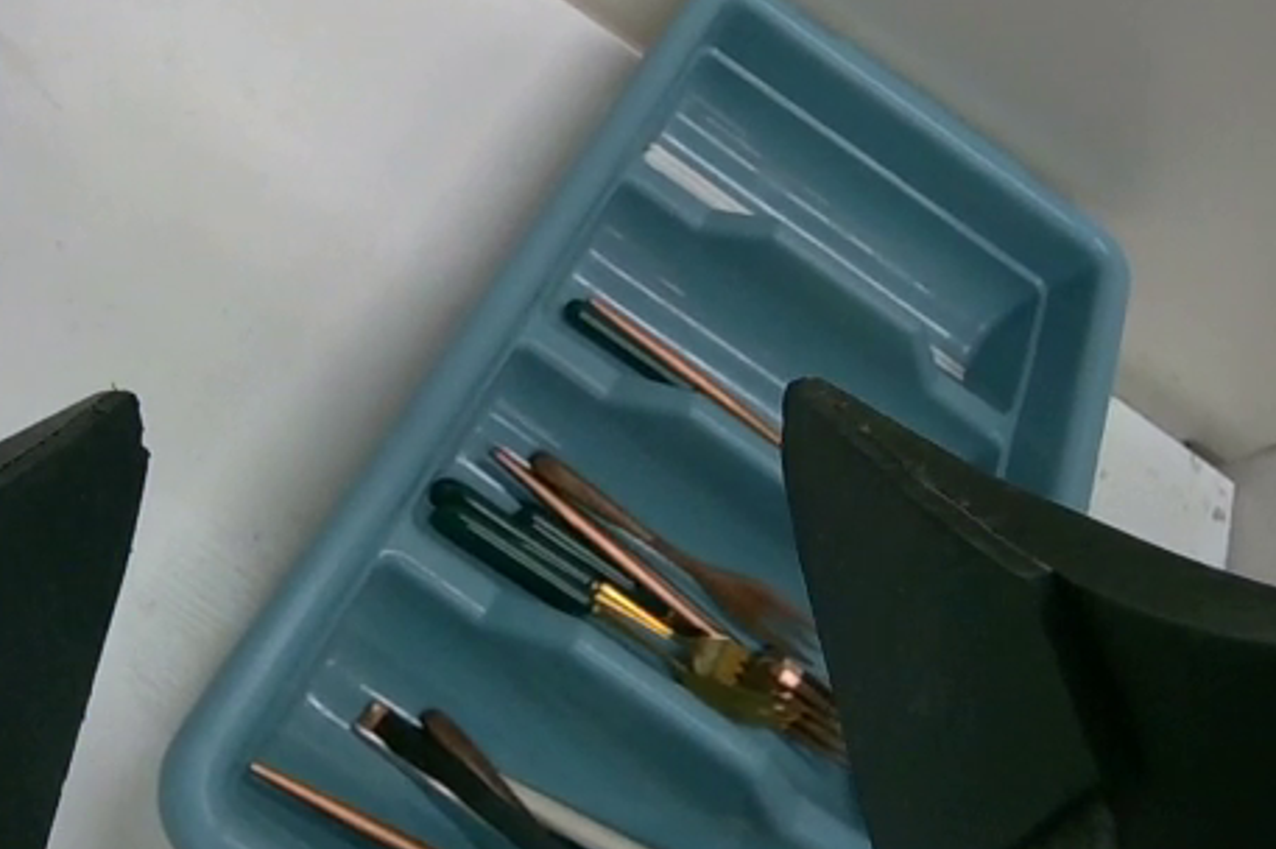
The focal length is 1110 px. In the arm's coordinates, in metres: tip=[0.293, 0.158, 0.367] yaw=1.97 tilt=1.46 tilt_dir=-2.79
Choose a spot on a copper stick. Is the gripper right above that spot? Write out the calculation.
Copper stick: pixel (347, 816)
Where the gripper would land: (216, 738)
Offset right in the picture ≈ 0.058 m
Offset up in the picture ≈ -0.014 m
Picture right, in the arm's axes = (cos(yaw), sin(yaw)) = (cos(1.97), sin(1.97)) = (-0.389, 0.921)
Picture up, in the arm's axes = (-sin(yaw), cos(yaw)) = (-0.921, -0.389)
Move = offset right × picture right + offset up × picture up = 0.058 × (-0.389, 0.921) + (-0.014) × (-0.921, -0.389) = (-0.010, 0.059) m
Goal = tip + move = (0.293, 0.158) + (-0.010, 0.059) = (0.283, 0.217) m
Distance to move = √((-0.010)² + 0.059²) = 0.060 m
Lined up (within 0.02 m)? 0.060 ≥ 0.02, so no
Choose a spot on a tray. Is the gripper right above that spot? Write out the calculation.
Tray: pixel (844, 286)
Where the gripper would land: (216, 738)
Offset right in the picture ≈ 0.278 m
Offset up in the picture ≈ 0.222 m
Picture right, in the arm's axes = (cos(yaw), sin(yaw)) = (cos(1.97), sin(1.97)) = (-0.389, 0.921)
Picture up, in the arm's axes = (-sin(yaw), cos(yaw)) = (-0.921, -0.389)
Move = offset right × picture right + offset up × picture up = 0.278 × (-0.389, 0.921) + 0.222 × (-0.921, -0.389) = (-0.313, 0.170) m
Goal = tip + move = (0.293, 0.158) + (-0.313, 0.170) = (-0.020, 0.328) m
Distance to move = √((-0.313)² + 0.170²) = 0.356 m
Lined up (within 0.02 m)? 0.356 ≥ 0.02, so no
